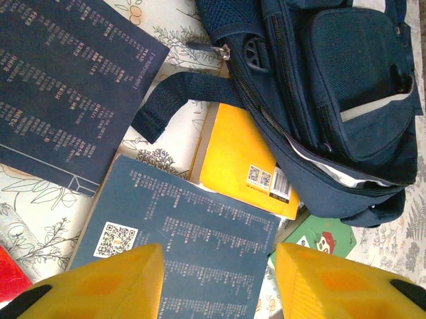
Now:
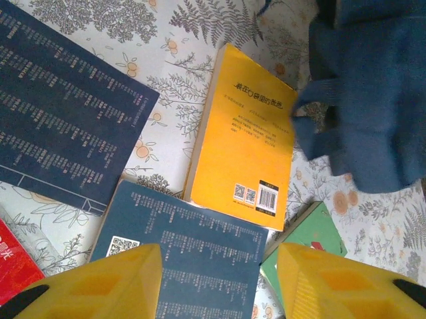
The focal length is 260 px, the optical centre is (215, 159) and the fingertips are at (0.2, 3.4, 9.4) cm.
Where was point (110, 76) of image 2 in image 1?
[108, 20]
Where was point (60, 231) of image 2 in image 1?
[41, 214]
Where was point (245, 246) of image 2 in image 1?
[254, 235]
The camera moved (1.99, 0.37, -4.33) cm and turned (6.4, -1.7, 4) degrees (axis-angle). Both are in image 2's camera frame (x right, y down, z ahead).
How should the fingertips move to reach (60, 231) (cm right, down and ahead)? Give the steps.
Match in image 1: (41, 214)
Lens distortion: small
Without the rotation = (41, 214) rotated by (-6.4, 1.7, -4) degrees = (52, 256)
Shift in y = 256 − 231 = 25 px
Pixels from centre = 256 − 159 = 97 px
Depth = (focal length × move down − pixels from centre × move ahead) ÷ shift = (260 × 0.37 − 97 × (-4.33)) ÷ 25 = (96.2 − (-420.01)) ÷ 25 = 516.21 ÷ 25 = 20.6 cm
Right of the camera ≈ -12.4 cm
Down from the camera ≈ 5.8 cm
Offset = (right, down, depth) − fingertips = (-12.4, 5.8, 20.6) − (0.2, 3.4, 9.4) = (-12.6, 2.4, 11.2) cm
Between the fingers? no
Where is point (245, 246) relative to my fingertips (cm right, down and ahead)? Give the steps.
Match in image 1: (254, 235)
Lens distortion: small
Without the rotation = (254, 235) rotated by (-6.4, 1.7, -4) degrees = (270, 265)
Shift in x = 270 − 245 = 25 px
Pixels from centre = 270 − 215 = 55 px
Depth = (focal length × move right − pixels from centre × move ahead) ÷ shift = (260 × 1.99 − 55 × (-4.33)) ÷ 25 = (517.4 − (-238.15)) ÷ 25 = 755.55 ÷ 25 = 30.2 cm
Right of the camera = (x − centre x) × depth ÷ focal length = (245 − 215) × 30.2 ÷ 260 = 3.5 cm
Down from the camera = (y − centre y) × depth ÷ focal length = (246 − 159) × 30.2 ÷ 260 = 10.1 cm
Offset = (right, down, depth) − fingertips = (3.5, 10.1, 30.2) − (0.2, 3.4, 9.4) = (3.3, 6.7, 20.8) cm
Between the fingers? no
